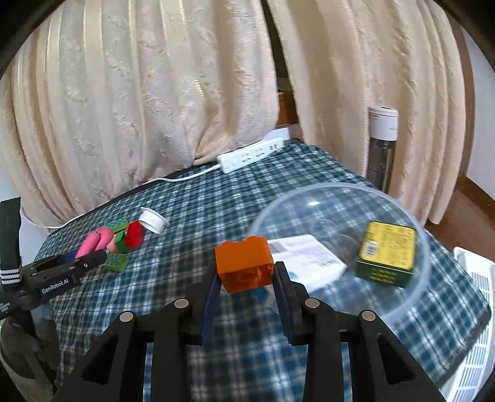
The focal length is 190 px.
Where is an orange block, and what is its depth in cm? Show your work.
Location: (244, 264)
Edge pixels: (217, 269), (272, 258)
Size in the image = sqrt((272 - 217)^2 + (269 - 258)^2) = 56 px
Real size: about 3.1 cm
Distance = focal length * real size / size in the image = 190 * 3.1 / 56 = 10.5 cm
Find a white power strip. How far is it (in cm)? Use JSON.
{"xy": [236, 159], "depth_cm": 46.4}
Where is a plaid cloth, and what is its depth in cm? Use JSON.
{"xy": [246, 360], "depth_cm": 14.2}
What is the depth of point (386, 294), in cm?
15.4
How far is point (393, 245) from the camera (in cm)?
15.8
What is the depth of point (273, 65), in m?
0.358
